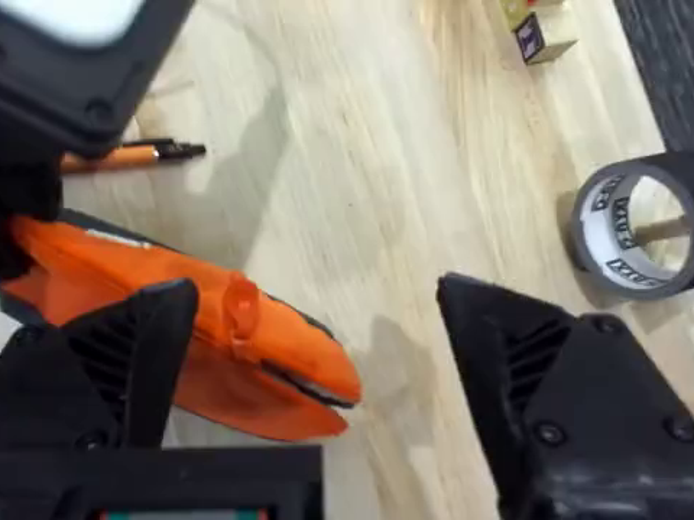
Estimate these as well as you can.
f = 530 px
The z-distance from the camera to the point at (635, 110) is 45.4cm.
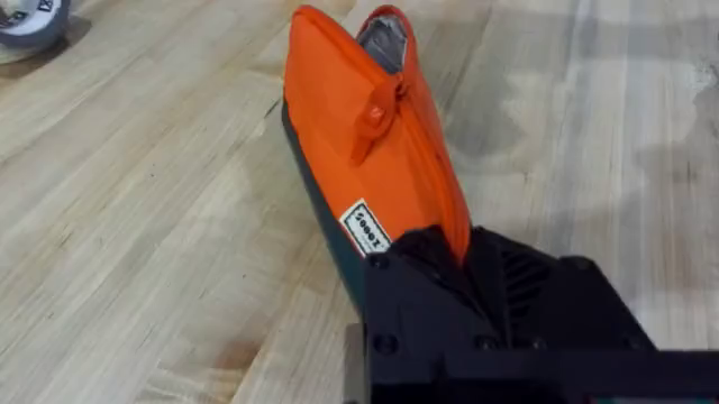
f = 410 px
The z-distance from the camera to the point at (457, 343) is 12.4cm.
